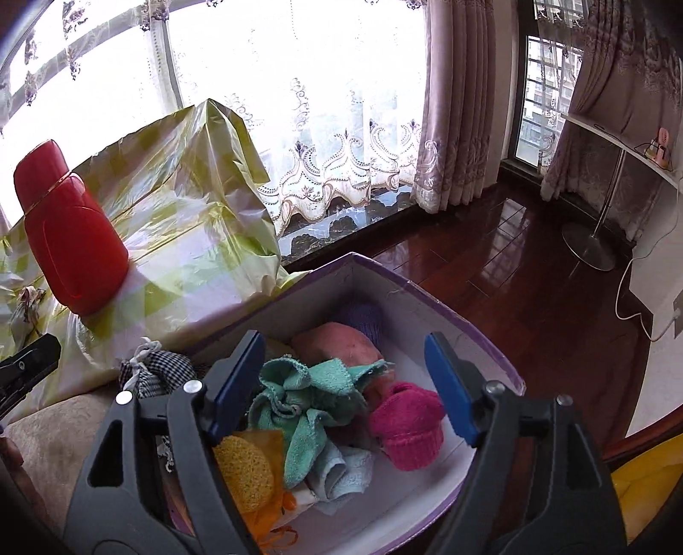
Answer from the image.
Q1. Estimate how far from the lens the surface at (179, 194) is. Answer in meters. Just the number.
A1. 0.420

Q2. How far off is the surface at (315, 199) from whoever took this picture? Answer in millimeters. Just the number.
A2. 1052

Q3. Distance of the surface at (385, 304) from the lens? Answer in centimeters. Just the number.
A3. 30.8

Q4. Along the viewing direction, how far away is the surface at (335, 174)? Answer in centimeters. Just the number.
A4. 102.6

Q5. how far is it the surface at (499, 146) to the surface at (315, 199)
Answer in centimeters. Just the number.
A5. 106.6

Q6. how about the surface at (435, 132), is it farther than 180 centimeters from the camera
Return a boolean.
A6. False

